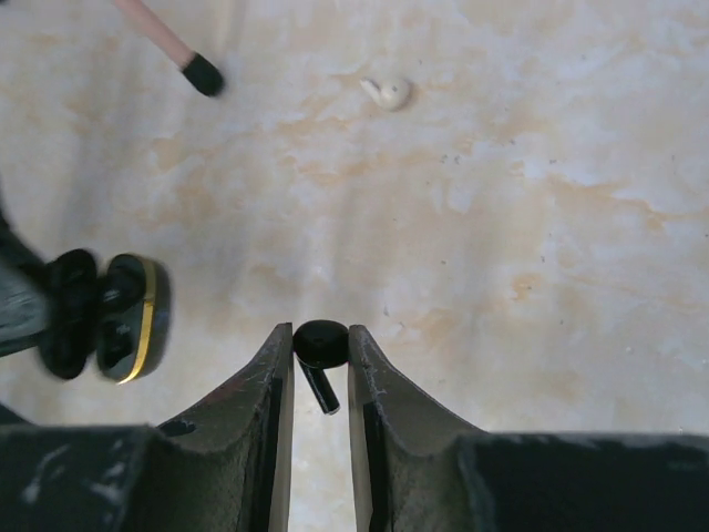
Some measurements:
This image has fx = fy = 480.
Q: how far are the fingertips from the pale cream earbud near (390, 91) in inches? Round it.
7 inches
